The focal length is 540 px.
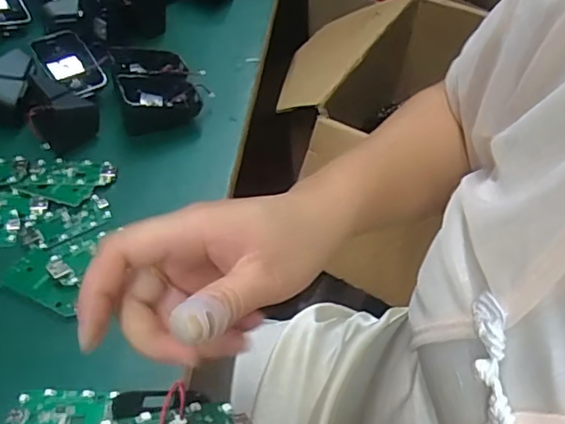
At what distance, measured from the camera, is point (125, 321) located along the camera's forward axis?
0.809 ft

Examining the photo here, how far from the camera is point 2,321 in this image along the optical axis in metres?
0.342

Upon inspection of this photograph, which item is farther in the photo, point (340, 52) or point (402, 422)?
point (340, 52)

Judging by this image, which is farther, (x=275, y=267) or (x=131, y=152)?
(x=131, y=152)

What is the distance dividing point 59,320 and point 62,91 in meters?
0.212

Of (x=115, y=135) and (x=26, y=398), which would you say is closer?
(x=26, y=398)

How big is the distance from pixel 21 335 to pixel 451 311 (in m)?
0.259

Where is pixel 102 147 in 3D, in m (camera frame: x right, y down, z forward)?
(-0.151, -0.054, 0.450)

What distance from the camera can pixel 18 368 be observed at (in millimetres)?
322

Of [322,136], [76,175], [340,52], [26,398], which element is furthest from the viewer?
[340,52]

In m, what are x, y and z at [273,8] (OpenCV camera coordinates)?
(-0.011, -0.245, 0.646)

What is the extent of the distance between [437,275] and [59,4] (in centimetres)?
46.3

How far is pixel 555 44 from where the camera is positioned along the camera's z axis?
234 millimetres

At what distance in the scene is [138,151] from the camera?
46.0 centimetres

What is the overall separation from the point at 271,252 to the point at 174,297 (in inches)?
2.34

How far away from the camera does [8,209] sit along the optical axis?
0.396 metres

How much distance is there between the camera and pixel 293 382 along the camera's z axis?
47.2 cm

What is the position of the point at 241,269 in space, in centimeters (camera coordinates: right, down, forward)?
(-1.8, 2.5, 23.8)

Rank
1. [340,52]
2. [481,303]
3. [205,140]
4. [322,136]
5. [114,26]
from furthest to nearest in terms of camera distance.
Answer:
1. [340,52]
2. [322,136]
3. [114,26]
4. [205,140]
5. [481,303]

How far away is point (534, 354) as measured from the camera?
0.208 metres

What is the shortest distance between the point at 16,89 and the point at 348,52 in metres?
0.458

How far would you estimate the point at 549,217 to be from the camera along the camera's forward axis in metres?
0.196

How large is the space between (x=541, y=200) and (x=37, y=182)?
14.12 inches
